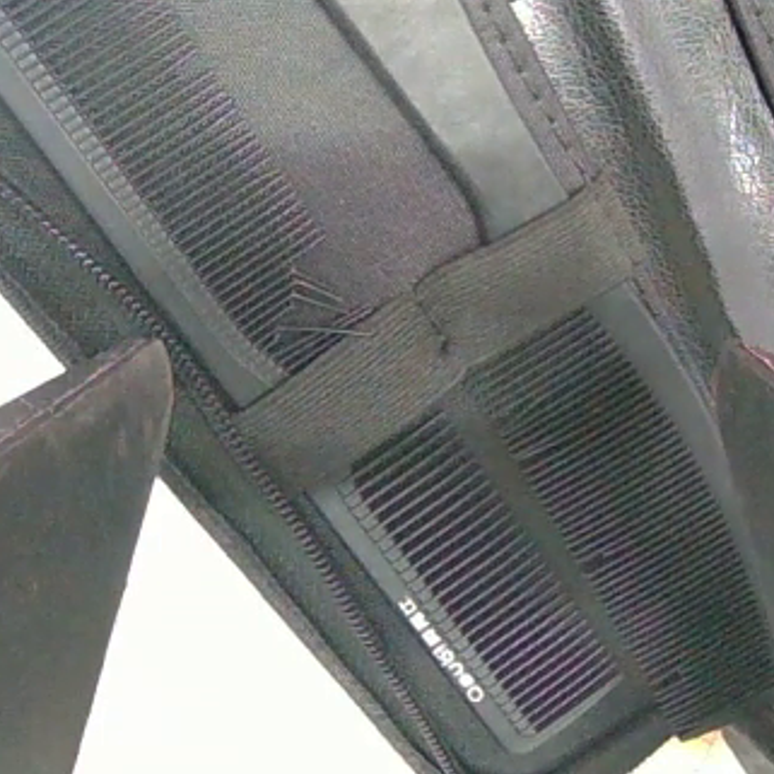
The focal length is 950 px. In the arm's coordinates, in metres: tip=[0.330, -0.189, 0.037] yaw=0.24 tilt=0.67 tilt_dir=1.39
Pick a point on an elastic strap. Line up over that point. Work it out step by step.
Elastic strap: pixel (449, 329)
Going straight down, the gripper lands at: (423, 342)
Offset right in the image ≈ 0.005 m
Offset up in the image ≈ 0.002 m
Image right, in the arm's axes = (cos(yaw), sin(yaw)) = (cos(0.24), sin(0.24)) = (0.971, 0.238)
Image up, in the arm's axes = (-sin(yaw), cos(yaw)) = (-0.238, 0.971)
Move = offset right × image right + offset up × image up = 0.005 × (0.971, 0.238) + 0.002 × (-0.238, 0.971) = (0.004, 0.003) m
Goal = tip + move = (0.330, -0.189) + (0.004, 0.003) = (0.334, -0.186) m
Length of the move = √(0.004² + 0.003²) = 0.005 m
Lined up already (within 0.02 m)? 0.005 < 0.02, so yes
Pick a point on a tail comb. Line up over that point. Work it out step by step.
Tail comb: pixel (387, 3)
Going straight down, the gripper lands at: (423, 342)
Offset right in the image ≈ -0.005 m
Offset up in the image ≈ 0.055 m
Image right, in the arm's axes = (cos(yaw), sin(yaw)) = (cos(0.24), sin(0.24)) = (0.971, 0.238)
Image up, in the arm's axes = (-sin(yaw), cos(yaw)) = (-0.238, 0.971)
Move = offset right × image right + offset up × image up = -0.005 × (0.971, 0.238) + 0.055 × (-0.238, 0.971) = (-0.018, 0.052) m
Goal = tip + move = (0.330, -0.189) + (-0.018, 0.052) = (0.312, -0.137) m
Length of the move = √((-0.018)² + 0.052²) = 0.055 m
Lined up already (within 0.02 m)? 0.055 ≥ 0.02, so no
